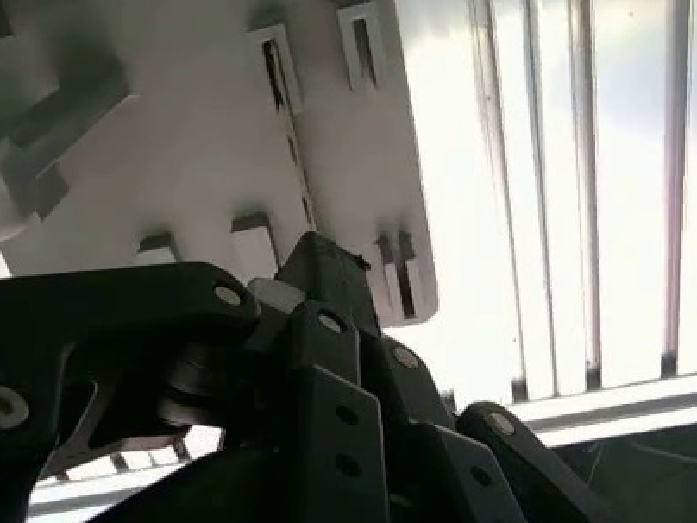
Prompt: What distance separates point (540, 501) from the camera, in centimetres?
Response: 11.2 cm

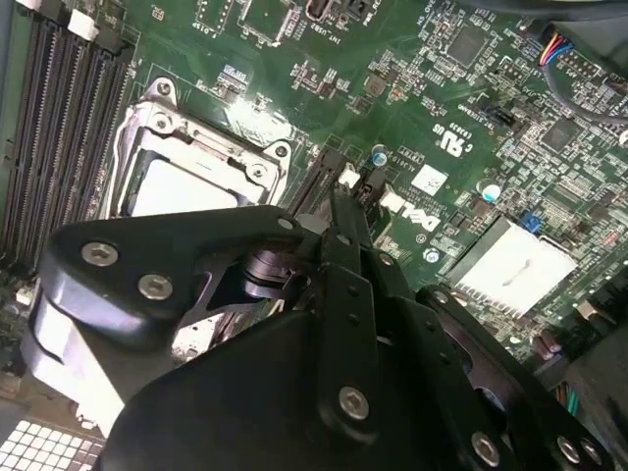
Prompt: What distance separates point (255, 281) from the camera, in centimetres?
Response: 11.1 cm

